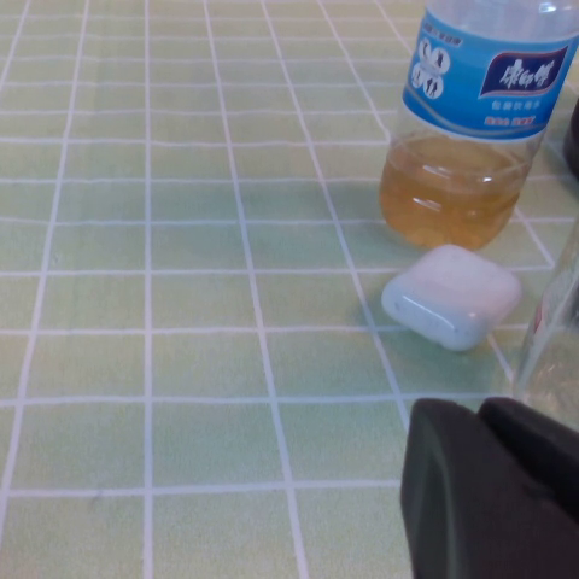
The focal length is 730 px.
Prompt: How wide do my fingers need to spread to hold the white case at (451, 296)? Tell me briefly.
Response: 1.7 in wide.

Prompt: How much distance separates the camera from the white case at (451, 296)? Tell me briefly.
Response: I'd say 11.8 in.

